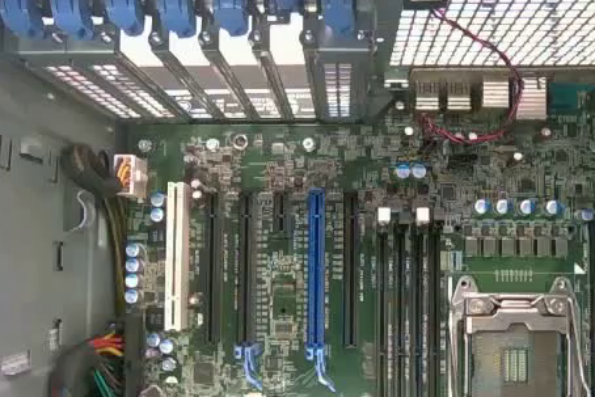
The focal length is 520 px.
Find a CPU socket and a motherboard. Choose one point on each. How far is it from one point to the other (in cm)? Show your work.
CPU socket: at (515, 376), depth ≈ 29.8 cm
Motherboard: at (405, 274), depth ≈ 30.4 cm
Gap in the image plane ≈ 8.6 cm
Depth gap = 30.4 - 29.8 = 0.6 cm
Distance = √(gap in the image plane² + depth gap²) = √(8.6² + 0.6²) = 8.6 cm
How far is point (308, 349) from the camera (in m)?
0.300
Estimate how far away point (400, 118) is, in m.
0.308
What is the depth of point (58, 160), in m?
0.252
